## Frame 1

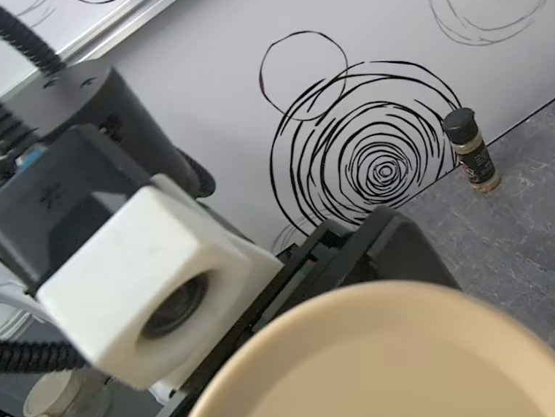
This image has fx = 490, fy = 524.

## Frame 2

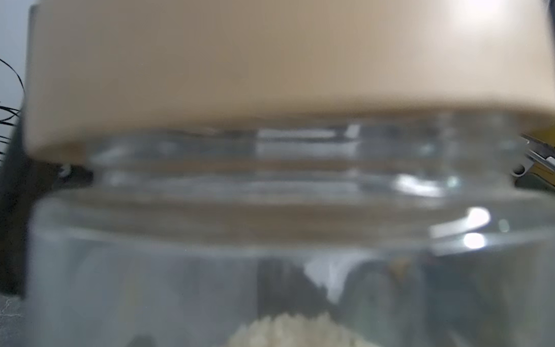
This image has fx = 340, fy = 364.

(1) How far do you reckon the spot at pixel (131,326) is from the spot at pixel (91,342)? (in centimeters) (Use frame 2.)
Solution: 1.4
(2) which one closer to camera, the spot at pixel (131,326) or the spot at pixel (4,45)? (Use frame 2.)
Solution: spot at pixel (131,326)
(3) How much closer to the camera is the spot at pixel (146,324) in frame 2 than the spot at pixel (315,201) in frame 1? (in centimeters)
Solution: 68.2
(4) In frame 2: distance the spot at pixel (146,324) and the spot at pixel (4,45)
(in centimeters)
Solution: 70.3
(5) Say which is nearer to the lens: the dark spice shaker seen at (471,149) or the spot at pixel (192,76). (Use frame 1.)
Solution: dark spice shaker seen at (471,149)
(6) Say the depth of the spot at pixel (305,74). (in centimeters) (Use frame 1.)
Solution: 68.0
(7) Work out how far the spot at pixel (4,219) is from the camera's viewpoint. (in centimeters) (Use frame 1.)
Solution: 11.5
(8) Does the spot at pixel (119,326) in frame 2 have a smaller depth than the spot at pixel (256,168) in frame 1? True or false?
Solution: True.
